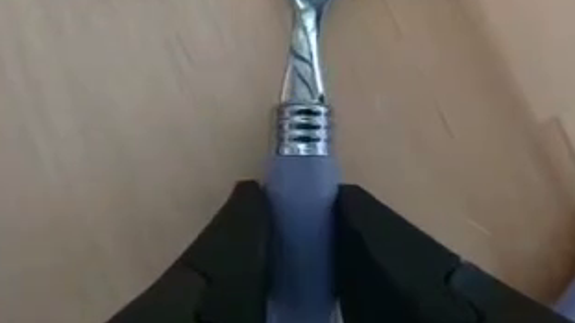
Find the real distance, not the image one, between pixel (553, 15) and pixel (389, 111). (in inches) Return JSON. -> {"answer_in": 1.4}
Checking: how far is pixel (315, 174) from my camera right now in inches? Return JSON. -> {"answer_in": 3.8}
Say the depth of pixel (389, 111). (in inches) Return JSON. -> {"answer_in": 4.1}
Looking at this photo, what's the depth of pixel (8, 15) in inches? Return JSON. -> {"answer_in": 4.0}
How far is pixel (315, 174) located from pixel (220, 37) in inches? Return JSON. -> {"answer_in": 1.1}
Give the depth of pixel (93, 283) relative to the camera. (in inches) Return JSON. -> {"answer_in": 4.1}
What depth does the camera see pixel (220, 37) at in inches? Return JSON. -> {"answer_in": 4.0}
